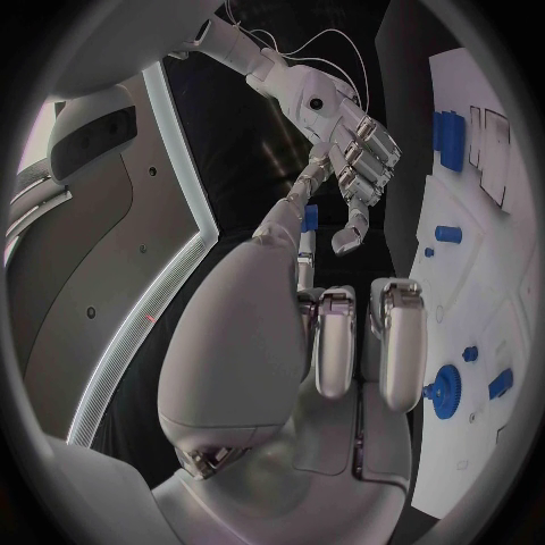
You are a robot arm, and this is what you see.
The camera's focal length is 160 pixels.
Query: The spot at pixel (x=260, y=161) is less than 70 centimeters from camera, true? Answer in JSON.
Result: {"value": false}
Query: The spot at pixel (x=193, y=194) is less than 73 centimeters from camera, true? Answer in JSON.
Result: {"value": false}
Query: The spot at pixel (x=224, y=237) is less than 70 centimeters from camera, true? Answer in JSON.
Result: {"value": false}
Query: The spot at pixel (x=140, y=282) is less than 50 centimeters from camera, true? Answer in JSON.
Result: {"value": false}
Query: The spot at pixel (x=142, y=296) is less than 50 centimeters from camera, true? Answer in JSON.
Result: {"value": false}
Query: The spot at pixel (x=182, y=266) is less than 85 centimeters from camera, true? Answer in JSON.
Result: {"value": false}
